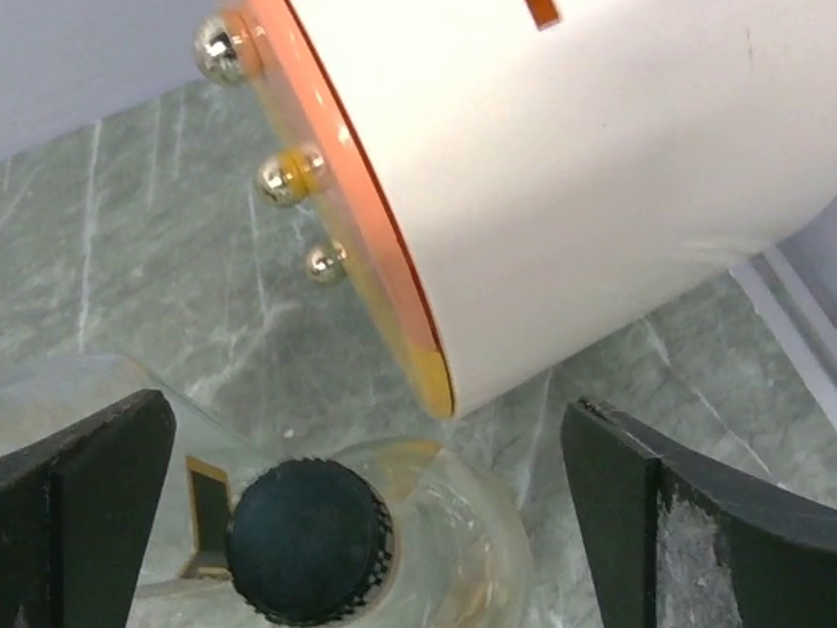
Tell me the x, y, z offset in centimeters from the gripper's fingertips to the white-and-orange drum, along camera axes x forward, y left, z up.
(3.4, -6.0, 6.4)
Suppose the camera sits at the origin with axes x forward, y left, z up. Where, in centimeters, is the dark-capped bottle?
(11.8, 1.4, -3.7)
